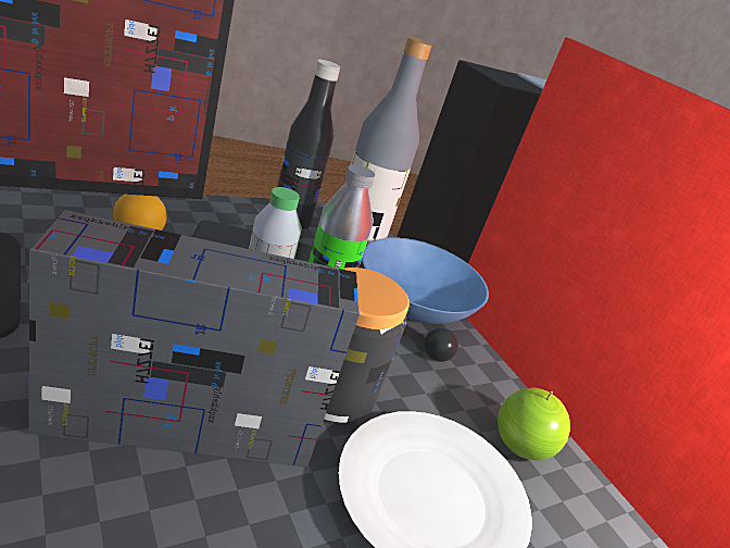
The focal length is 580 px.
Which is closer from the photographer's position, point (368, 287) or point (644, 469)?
point (368, 287)

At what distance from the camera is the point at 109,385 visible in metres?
0.44

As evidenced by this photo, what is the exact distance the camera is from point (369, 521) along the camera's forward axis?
456mm

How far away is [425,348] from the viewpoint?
0.67 metres

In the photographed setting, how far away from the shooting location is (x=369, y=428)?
1.758ft

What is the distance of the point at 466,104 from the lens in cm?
189.2

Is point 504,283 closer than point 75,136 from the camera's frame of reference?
No

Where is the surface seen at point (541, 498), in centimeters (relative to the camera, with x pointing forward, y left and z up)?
(54.0, -16.7, -21.2)

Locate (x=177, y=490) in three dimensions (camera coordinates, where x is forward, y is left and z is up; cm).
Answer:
(45.3, 14.0, -16.3)

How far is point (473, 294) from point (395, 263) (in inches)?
4.53

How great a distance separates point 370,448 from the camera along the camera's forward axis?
522 millimetres

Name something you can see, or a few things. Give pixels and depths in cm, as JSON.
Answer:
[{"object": "plate", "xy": [431, 486], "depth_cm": 51.3}, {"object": "ball", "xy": [441, 344], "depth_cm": 65.4}, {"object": "box", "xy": [183, 341], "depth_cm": 42.4}]

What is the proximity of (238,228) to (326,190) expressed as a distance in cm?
211.3

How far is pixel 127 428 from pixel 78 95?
0.925ft

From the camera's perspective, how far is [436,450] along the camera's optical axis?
54.9 centimetres

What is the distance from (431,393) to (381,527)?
19.4 centimetres

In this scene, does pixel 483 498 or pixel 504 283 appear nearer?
pixel 483 498

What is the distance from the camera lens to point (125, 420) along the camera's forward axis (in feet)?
1.51
